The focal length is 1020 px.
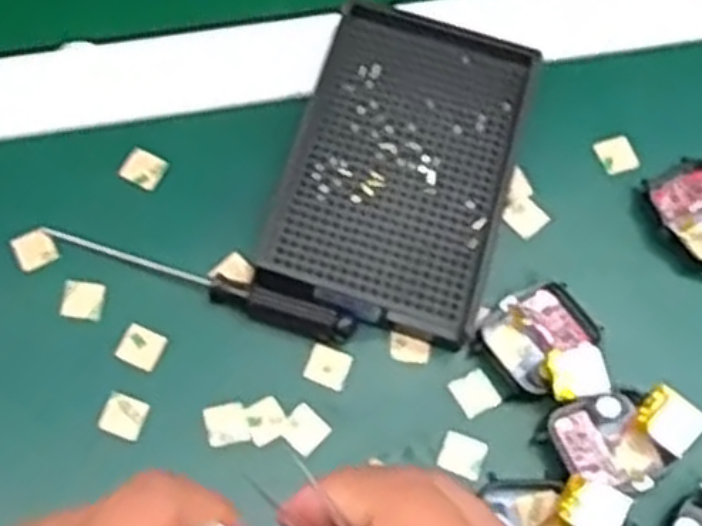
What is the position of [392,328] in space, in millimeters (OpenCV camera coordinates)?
(16, 26, 424)

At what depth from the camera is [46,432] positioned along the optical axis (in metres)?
0.394

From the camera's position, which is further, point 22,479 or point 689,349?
point 689,349

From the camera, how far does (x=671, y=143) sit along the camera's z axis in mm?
476

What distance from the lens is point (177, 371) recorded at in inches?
16.04

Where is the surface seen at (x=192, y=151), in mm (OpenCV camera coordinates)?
(-69, -49, 442)

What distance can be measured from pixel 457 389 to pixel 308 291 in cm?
7.2

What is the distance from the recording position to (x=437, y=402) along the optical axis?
419 millimetres

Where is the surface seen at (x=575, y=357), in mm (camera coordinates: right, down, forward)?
(85, 36, 415)

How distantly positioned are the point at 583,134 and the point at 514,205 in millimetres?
49

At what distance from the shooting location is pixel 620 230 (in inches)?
18.09

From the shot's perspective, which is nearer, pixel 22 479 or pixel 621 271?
pixel 22 479

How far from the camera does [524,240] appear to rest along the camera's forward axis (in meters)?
0.449

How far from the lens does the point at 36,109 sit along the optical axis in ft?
1.454

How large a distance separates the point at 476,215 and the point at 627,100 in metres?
0.101

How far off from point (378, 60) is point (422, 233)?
81 mm

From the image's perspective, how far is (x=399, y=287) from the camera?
16.58 inches

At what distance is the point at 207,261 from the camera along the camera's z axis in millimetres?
425

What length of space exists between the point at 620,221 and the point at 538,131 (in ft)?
0.169

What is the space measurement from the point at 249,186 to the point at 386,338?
0.086 metres
